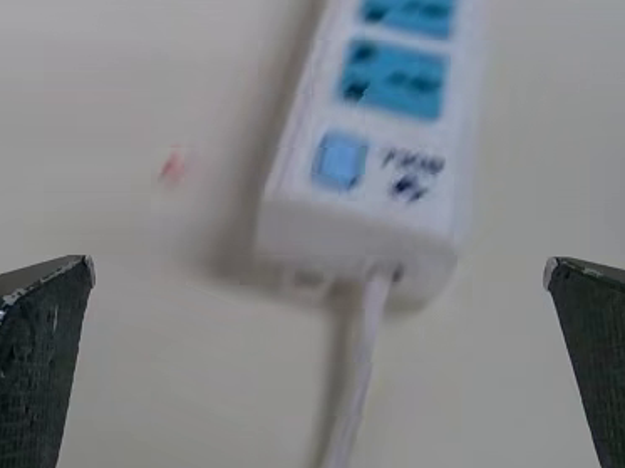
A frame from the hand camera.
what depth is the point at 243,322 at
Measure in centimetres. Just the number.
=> 17.2
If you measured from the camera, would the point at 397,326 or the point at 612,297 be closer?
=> point at 612,297
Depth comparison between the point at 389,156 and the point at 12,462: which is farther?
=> point at 389,156
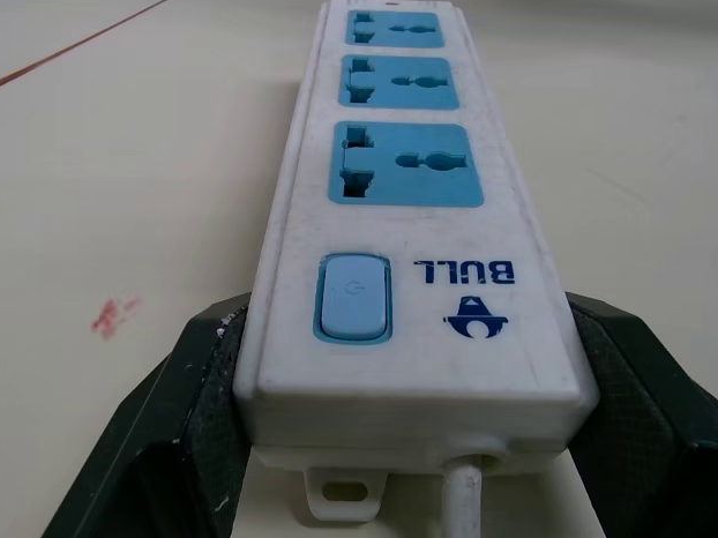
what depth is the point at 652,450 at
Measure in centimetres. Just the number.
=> 6.1
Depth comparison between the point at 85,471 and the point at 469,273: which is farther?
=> point at 469,273
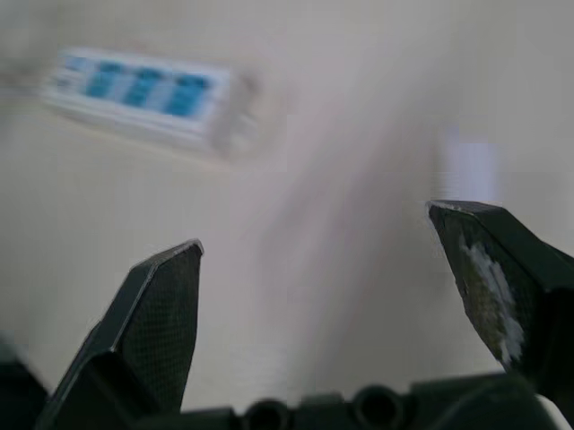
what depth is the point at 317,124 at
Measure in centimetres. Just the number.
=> 21.7
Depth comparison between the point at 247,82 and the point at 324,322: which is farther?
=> point at 247,82
